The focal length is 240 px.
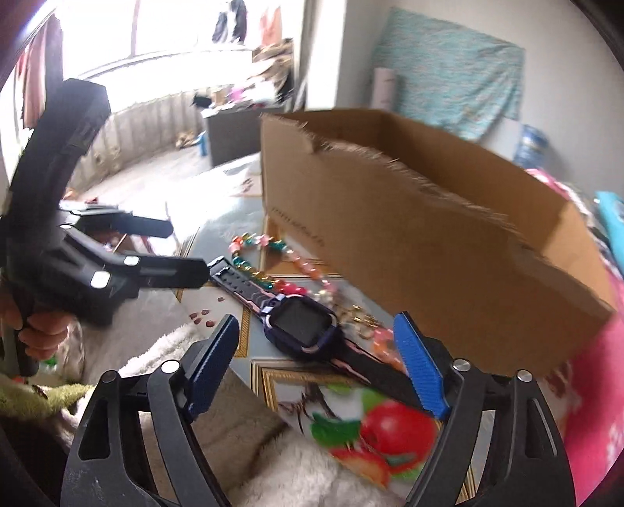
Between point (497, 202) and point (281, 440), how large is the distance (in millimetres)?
348

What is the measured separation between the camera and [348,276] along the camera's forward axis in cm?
19.6

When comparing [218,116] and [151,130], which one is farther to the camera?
[151,130]

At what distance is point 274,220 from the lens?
23.4 centimetres

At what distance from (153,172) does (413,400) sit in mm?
2204

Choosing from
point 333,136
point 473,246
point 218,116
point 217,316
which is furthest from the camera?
point 218,116

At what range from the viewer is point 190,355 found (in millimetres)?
75

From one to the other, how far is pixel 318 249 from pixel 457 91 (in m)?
2.18

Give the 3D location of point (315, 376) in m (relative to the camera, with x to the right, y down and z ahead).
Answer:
(-0.002, 0.077, 0.141)

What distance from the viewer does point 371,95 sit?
1.87 meters

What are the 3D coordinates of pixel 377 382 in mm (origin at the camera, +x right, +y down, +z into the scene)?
(36, 78, 131)

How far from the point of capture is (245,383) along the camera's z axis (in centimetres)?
13.3

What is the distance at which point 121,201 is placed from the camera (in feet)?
4.02

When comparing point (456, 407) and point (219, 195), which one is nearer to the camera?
point (456, 407)

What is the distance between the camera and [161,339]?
0.14 metres

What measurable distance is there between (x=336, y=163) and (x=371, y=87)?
230.5 centimetres

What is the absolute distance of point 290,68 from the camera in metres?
1.60

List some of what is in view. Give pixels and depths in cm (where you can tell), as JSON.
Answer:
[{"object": "white fluffy cloth", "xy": [163, 351], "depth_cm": 13.7}, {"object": "colourful bead necklace", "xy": [296, 265]}, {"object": "open cardboard box", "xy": [421, 233], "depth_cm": 13.0}, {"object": "fruit-patterned tablecloth", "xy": [230, 230], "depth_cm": 24.8}]
